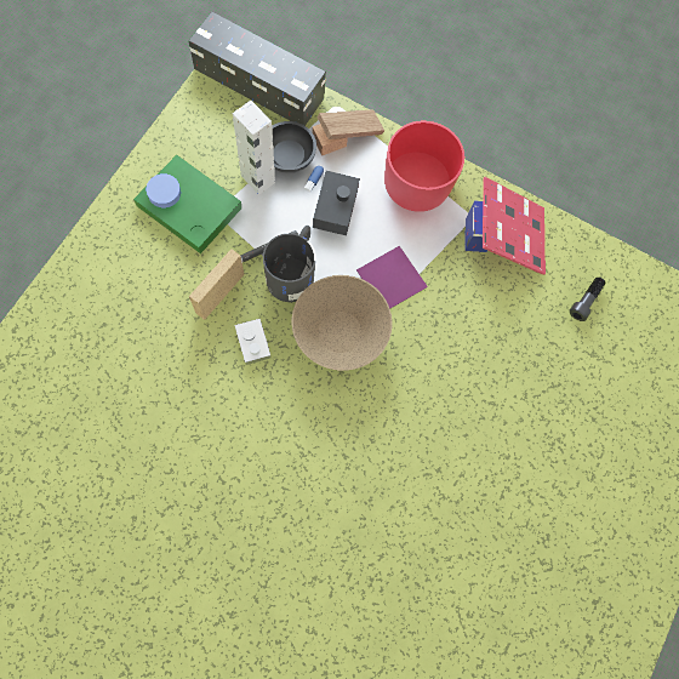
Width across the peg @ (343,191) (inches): 0.8
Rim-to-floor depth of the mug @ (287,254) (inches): 3.4
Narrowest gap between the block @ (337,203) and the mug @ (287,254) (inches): 1.1
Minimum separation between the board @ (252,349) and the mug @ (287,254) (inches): 1.8
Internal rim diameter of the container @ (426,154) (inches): 4.7
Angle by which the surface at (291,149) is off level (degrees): 0
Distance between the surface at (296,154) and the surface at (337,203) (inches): 5.0
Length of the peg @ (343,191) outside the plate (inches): 0.6
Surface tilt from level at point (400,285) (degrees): 0
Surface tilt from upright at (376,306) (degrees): 36
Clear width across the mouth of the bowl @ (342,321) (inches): 5.8
